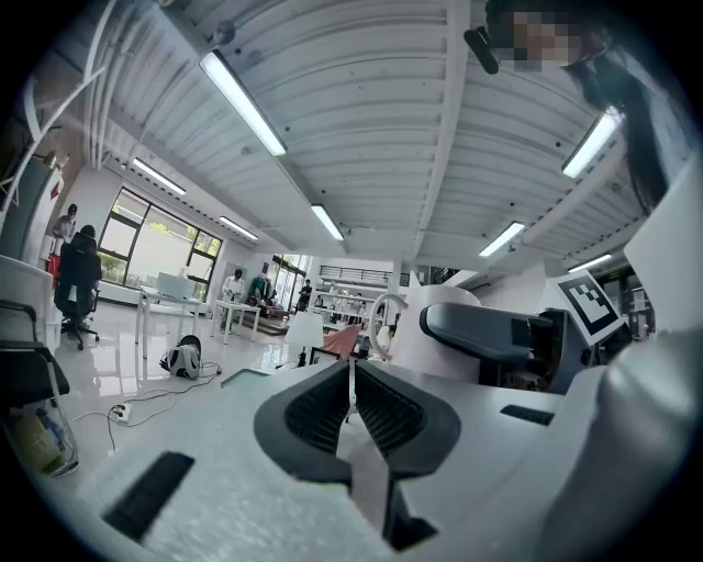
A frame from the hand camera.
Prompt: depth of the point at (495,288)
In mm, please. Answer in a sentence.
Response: Relative to the camera, the point at (495,288) sits at a depth of 4408mm.

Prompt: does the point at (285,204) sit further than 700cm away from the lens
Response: no

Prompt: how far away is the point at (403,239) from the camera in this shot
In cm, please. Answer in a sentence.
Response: The range from the camera to the point at (403,239) is 374cm.

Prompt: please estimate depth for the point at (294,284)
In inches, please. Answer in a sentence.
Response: From the viewpoint of this photo, the point at (294,284) is 216in away.

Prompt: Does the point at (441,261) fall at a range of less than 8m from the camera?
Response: yes

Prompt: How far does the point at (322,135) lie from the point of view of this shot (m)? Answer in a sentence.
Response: Relative to the camera, the point at (322,135) sits at a depth of 1.53m.

